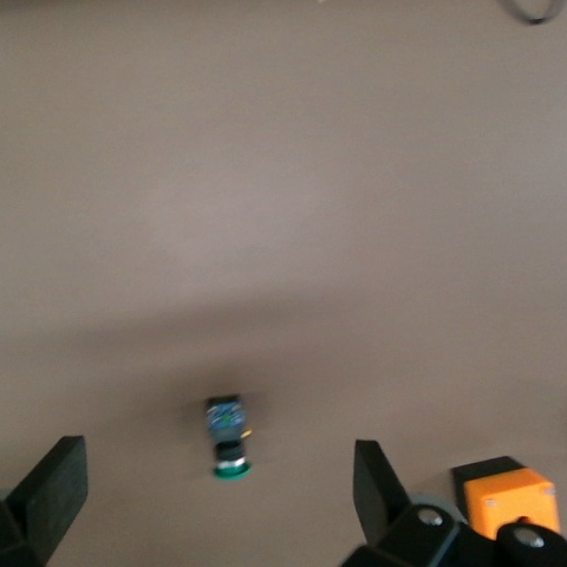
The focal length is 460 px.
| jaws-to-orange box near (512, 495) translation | 26.7 cm right, 17.9 cm down, 26.1 cm forward |
